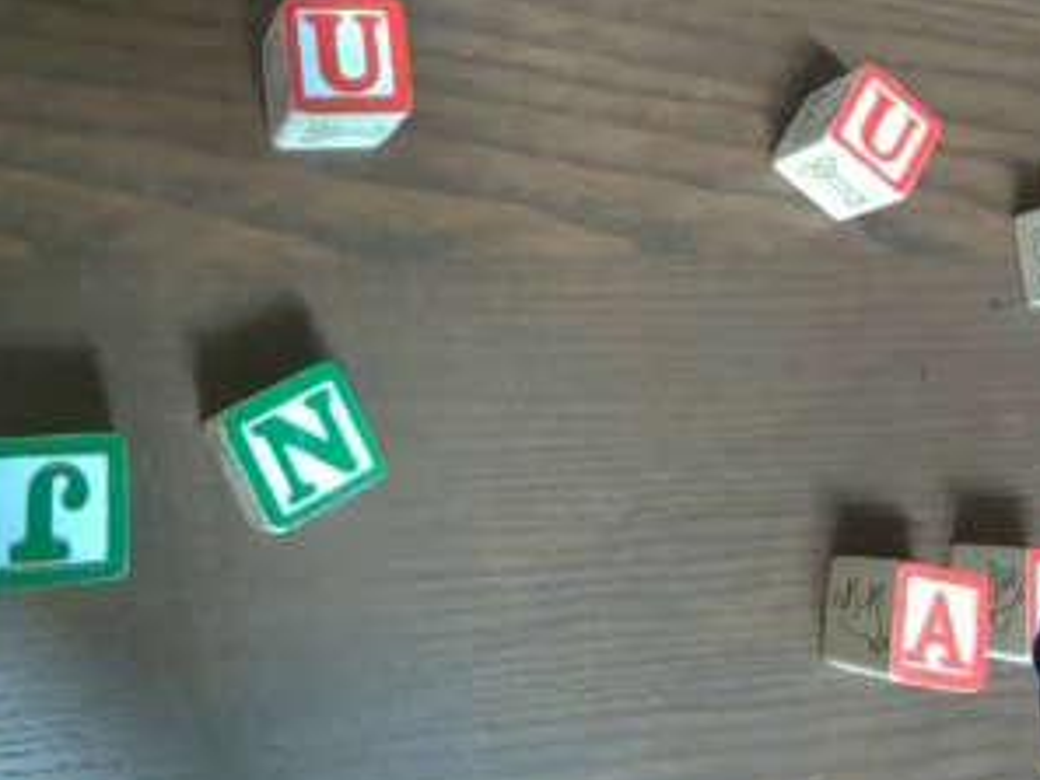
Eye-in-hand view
gripper aperture needed for the cube located at x=299, y=442 in inches? Number only.
1.3
Give me the range from the camera to the red-edged block located at x=943, y=596. [inches] Number only.
11.8
Guess how far the cube located at x=299, y=442 is from the lens. [inches] Number only.
9.9
